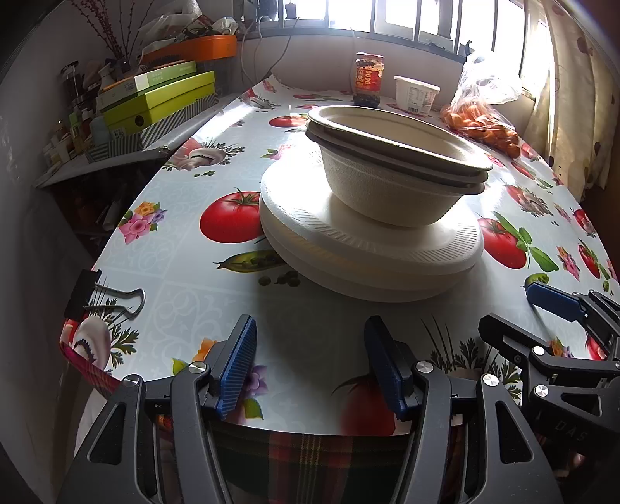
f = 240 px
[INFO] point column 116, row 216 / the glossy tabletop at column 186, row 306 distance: 76.1 cm.
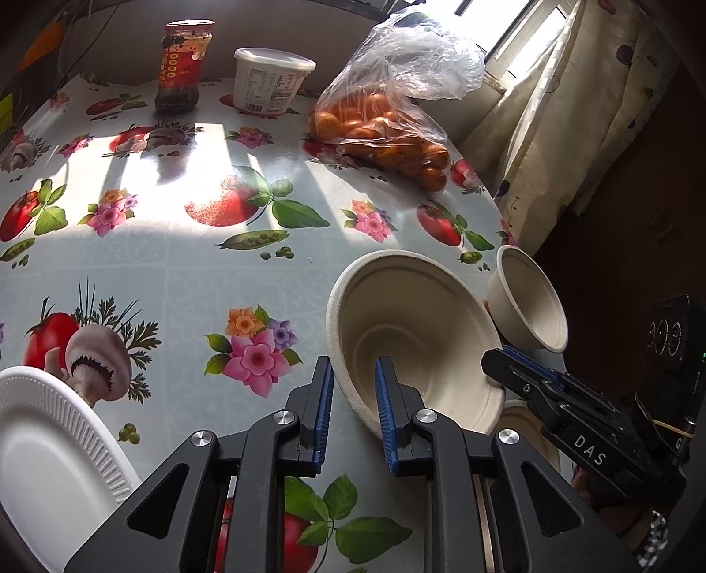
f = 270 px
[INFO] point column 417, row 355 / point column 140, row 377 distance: 18.8 cm.
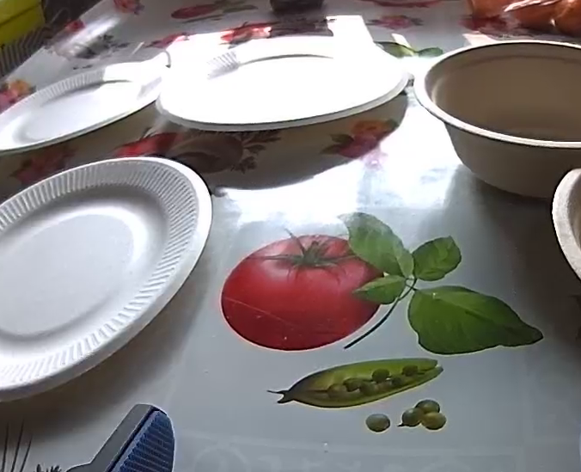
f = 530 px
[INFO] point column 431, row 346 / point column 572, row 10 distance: 40.7 cm.
